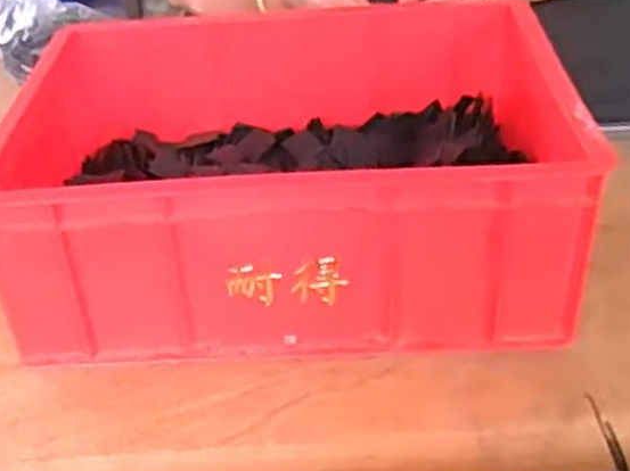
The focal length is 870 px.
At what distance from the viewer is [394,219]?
545mm

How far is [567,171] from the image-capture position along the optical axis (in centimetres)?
52.4

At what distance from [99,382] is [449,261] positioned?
251 millimetres

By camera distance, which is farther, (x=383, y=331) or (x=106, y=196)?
(x=383, y=331)

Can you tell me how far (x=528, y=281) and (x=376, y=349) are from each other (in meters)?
0.113

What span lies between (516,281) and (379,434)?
0.431 ft

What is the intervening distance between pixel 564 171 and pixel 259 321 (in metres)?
0.219

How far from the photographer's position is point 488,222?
0.542 metres

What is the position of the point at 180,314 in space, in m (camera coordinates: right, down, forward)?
(-0.091, 0.054, 0.586)

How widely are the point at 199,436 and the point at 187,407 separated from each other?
29 mm

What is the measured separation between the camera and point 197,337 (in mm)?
597

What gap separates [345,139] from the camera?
75.2cm

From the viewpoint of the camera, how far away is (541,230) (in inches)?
21.32

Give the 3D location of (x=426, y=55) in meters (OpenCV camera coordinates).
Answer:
(0.096, -0.156, 0.759)

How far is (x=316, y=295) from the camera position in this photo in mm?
574

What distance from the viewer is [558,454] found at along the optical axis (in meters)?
0.529

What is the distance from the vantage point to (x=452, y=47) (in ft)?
2.474

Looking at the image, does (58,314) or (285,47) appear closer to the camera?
(58,314)

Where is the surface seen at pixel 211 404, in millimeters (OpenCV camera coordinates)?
(-69, 113, 575)

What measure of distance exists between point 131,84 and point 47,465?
36.2 centimetres

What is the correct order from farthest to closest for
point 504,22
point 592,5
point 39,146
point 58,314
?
point 592,5 → point 504,22 → point 39,146 → point 58,314

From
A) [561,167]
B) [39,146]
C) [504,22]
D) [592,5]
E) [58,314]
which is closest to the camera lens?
[561,167]
